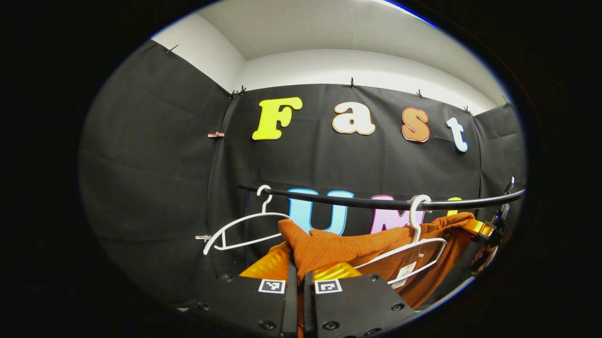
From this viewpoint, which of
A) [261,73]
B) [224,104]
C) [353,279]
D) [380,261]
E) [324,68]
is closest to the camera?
[353,279]

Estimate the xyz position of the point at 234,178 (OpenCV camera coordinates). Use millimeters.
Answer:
(-376, 43, 803)

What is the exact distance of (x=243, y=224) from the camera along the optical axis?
2.476ft

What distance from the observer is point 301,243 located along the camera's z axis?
0.353 ft

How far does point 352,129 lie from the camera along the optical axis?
0.709m

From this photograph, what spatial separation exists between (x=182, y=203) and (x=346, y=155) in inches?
34.92

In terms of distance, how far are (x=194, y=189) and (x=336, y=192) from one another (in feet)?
2.474

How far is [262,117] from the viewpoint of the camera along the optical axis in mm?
846

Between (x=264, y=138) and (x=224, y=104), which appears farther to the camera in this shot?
(x=224, y=104)

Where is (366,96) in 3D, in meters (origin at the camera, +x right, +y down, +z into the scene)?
(0.397, -0.524, 0.740)

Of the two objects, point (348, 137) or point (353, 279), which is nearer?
point (353, 279)

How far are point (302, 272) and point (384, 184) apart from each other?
670 millimetres

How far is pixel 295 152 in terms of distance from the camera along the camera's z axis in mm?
748

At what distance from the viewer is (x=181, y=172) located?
0.608 meters

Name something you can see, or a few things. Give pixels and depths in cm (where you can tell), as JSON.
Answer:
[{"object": "black rail", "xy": [376, 203], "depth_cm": 21.6}, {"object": "paper tag", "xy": [403, 272]}, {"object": "orange ribbed sweater", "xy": [338, 244]}]

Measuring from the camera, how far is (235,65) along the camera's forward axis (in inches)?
65.23

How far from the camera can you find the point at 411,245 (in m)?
0.139

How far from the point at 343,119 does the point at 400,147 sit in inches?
13.59
